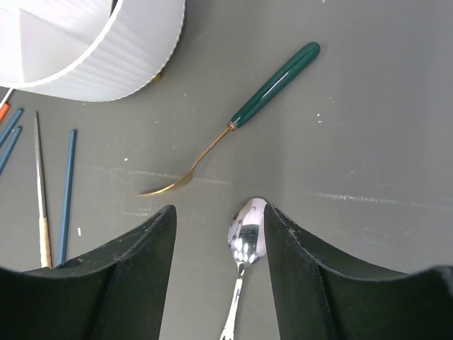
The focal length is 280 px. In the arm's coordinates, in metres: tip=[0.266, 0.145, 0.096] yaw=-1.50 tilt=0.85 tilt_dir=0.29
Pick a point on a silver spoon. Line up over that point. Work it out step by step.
Silver spoon: pixel (245, 233)
Going straight down, the gripper lands at: (244, 192)
Error right in the picture ≈ 0.002 m
Error up in the picture ≈ -0.034 m
Picture right, in the arm's axes = (cos(yaw), sin(yaw)) = (cos(-1.50), sin(-1.50)) = (0.071, -0.997)
Picture up, in the arm's axes = (-sin(yaw), cos(yaw)) = (0.997, 0.071)
Move = error right × picture right + error up × picture up = 0.002 × (0.071, -0.997) + (-0.034) × (0.997, 0.071) = (-0.034, -0.004) m
New position = tip + move = (0.266, 0.145) + (-0.034, -0.004) = (0.232, 0.141) m
Distance to move = √((-0.034)² + (-0.004)²) = 0.034 m
Lined up to begin with (within 0.02 m)? 0.034 ≥ 0.02, so no
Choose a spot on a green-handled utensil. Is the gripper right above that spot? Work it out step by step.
Green-handled utensil: pixel (308, 52)
Going straight down, the gripper lands at: (244, 192)
Error right in the picture ≈ 0.048 m
Error up in the picture ≈ 0.105 m
Picture right, in the arm's axes = (cos(yaw), sin(yaw)) = (cos(-1.50), sin(-1.50)) = (0.071, -0.997)
Picture up, in the arm's axes = (-sin(yaw), cos(yaw)) = (0.997, 0.071)
Move = error right × picture right + error up × picture up = 0.048 × (0.071, -0.997) + 0.105 × (0.997, 0.071) = (0.108, -0.040) m
New position = tip + move = (0.266, 0.145) + (0.108, -0.040) = (0.374, 0.105) m
Distance to move = √(0.108² + (-0.040)²) = 0.115 m
Lined up (within 0.02 m)? 0.115 ≥ 0.02, so no
